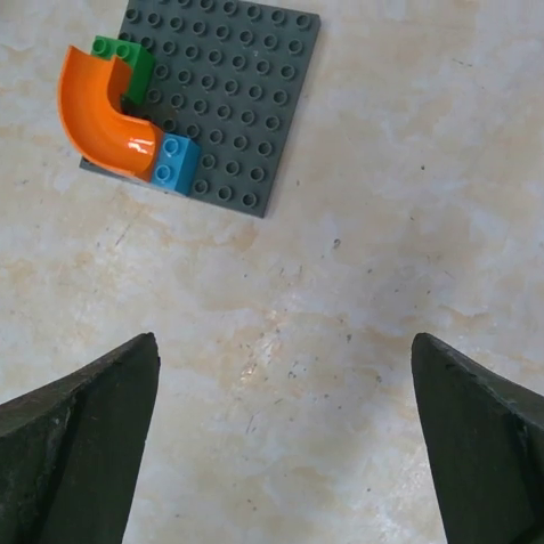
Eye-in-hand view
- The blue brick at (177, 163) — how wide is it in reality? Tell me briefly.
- Best guess: 2.2 centimeters.
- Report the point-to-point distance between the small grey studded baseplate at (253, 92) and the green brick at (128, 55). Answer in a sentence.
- That's roughly 7.7 centimeters.
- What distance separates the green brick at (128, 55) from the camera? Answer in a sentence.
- I'd estimate 29.2 centimeters.
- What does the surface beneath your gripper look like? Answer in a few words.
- Mottled cream and tan, stone-like
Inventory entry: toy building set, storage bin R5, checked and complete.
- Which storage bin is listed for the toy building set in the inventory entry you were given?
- The toy building set is listed in storage bin R5.
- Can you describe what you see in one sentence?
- A dark grey studded baseplate holding a curved orange piece, a green brick and a blue brick sits on a mottled cream surface, with two dark gripper fingers at the lower edges.
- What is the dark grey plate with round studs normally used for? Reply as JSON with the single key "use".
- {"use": "a base for attaching toy building bricks"}
